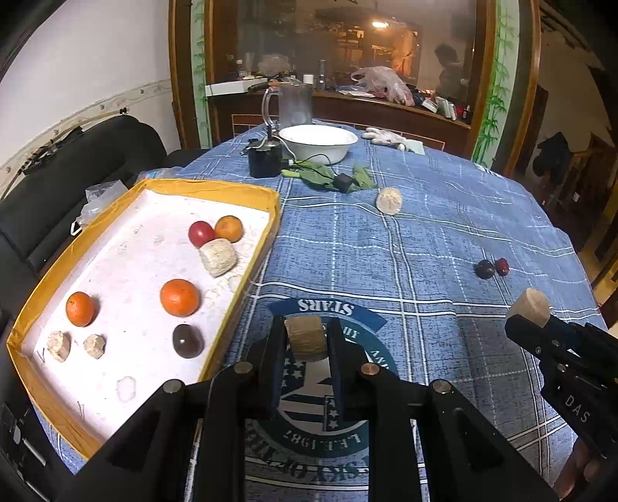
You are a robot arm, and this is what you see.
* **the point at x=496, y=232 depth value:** 11.5 inches
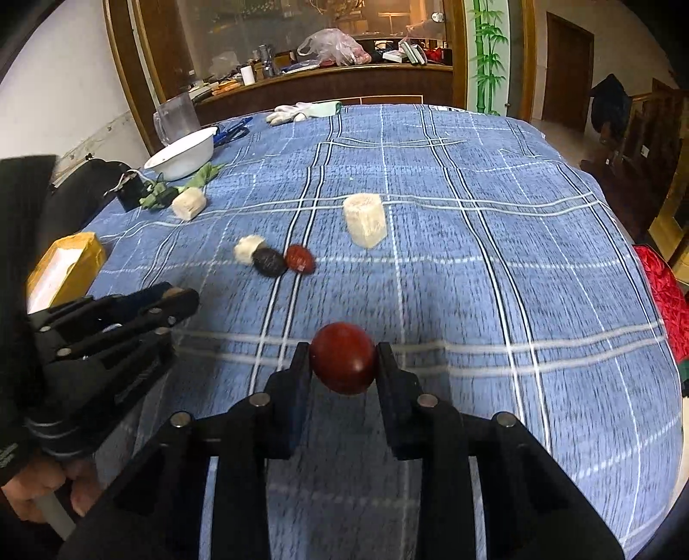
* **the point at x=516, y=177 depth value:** 8.8 inches
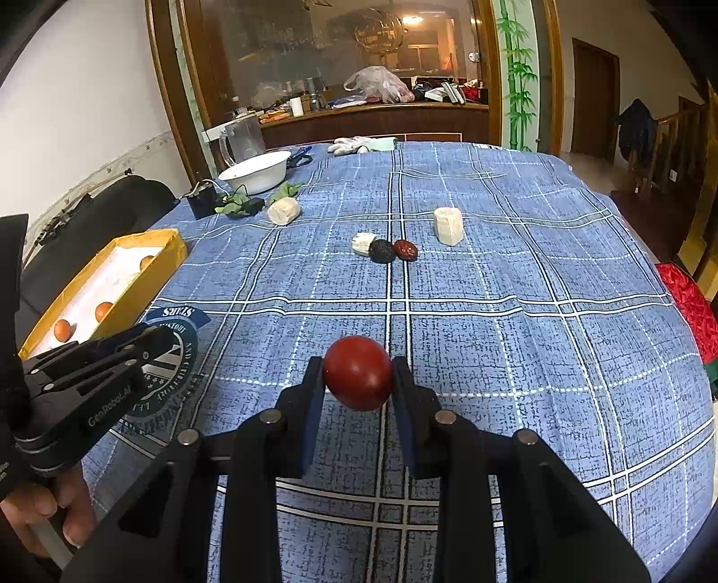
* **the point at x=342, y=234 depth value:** 11.4 inches
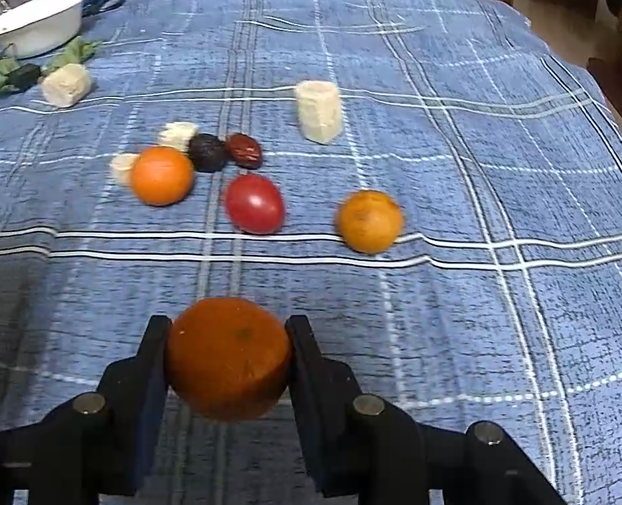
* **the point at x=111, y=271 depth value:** 6.8 inches
